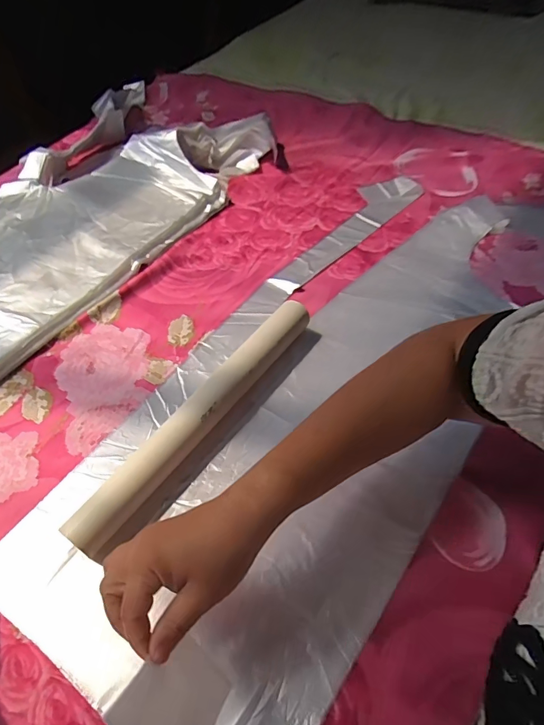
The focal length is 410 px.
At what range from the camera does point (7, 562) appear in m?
0.302

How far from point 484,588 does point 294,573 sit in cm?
15.3

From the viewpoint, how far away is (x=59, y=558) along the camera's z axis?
31.2 cm

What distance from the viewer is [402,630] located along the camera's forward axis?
31.3cm

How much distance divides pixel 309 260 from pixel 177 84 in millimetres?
540

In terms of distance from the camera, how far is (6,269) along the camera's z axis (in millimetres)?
548

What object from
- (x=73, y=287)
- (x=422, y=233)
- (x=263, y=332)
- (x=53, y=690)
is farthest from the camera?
(x=422, y=233)

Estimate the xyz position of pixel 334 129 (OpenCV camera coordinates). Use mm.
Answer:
(82, -366, 843)

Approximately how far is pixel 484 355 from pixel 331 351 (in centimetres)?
22.1

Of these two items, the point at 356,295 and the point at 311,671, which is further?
the point at 356,295

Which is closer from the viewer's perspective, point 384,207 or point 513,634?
point 513,634

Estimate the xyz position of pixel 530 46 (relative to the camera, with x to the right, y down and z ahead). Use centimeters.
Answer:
(48.8, -60.1, 115.3)

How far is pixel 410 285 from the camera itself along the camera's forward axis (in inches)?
23.30

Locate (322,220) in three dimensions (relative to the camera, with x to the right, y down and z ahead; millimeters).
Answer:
(57, -184, 679)

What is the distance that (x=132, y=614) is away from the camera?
0.209 meters

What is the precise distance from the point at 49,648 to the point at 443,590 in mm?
332

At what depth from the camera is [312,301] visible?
1.858 feet

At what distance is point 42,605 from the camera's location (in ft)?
0.932

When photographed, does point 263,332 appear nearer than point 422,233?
Yes

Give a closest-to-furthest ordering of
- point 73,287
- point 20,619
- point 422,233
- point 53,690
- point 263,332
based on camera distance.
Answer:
point 53,690, point 20,619, point 263,332, point 73,287, point 422,233

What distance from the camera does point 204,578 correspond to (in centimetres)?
21.9

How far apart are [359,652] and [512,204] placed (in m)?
0.632

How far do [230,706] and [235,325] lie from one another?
0.405 m
